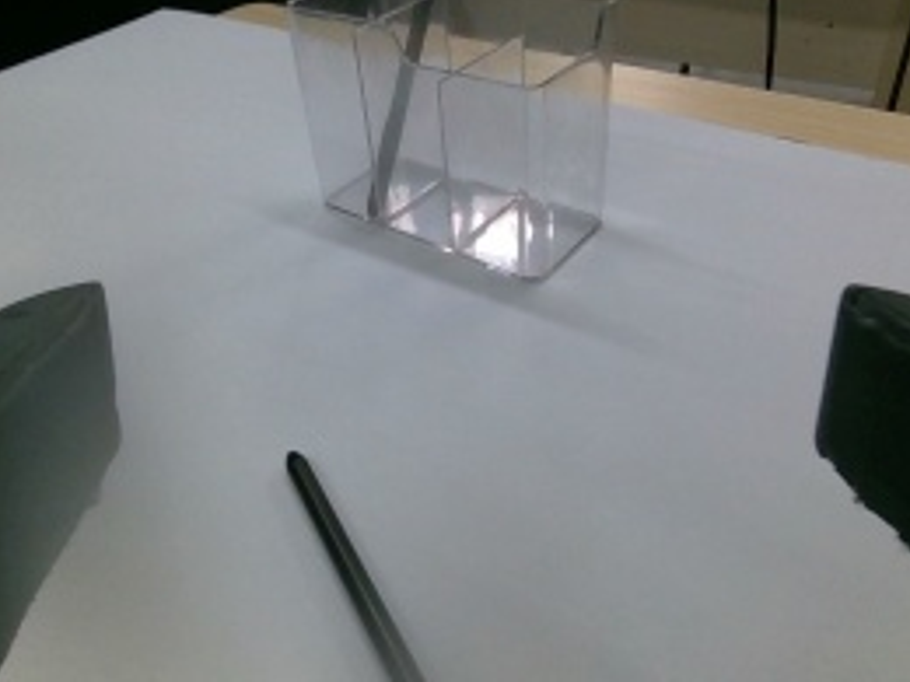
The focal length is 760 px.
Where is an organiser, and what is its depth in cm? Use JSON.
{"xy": [467, 124], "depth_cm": 28.6}
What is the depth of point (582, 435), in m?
0.241
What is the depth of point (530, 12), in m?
0.307
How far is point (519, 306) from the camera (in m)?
0.297
